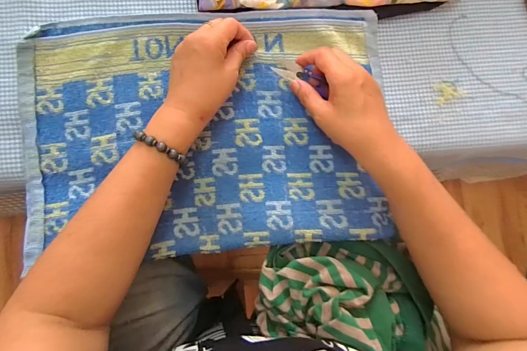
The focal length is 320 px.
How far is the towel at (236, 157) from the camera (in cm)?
36.5
